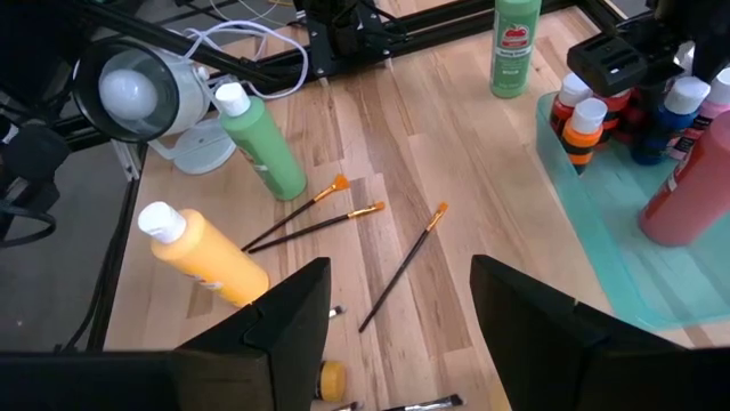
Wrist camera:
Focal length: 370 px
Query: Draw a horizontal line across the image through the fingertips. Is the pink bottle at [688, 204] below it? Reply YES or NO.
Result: NO.
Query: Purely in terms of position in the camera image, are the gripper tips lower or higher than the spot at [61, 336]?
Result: Higher.
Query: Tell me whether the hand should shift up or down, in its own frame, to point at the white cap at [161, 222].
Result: Down.
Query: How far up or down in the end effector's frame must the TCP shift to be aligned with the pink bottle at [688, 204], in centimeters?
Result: Down: 5.2 cm.
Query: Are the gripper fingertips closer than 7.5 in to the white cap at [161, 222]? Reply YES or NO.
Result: NO.
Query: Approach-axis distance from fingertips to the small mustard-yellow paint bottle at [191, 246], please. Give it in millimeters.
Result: ~179 mm.
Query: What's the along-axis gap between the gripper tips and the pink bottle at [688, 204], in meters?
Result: ~0.192 m.
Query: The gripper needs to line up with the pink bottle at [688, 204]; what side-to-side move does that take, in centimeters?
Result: Right: 25.3 cm.
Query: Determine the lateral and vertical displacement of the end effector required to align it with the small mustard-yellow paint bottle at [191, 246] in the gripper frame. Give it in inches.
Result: Left: 6.4 in and down: 3.3 in.
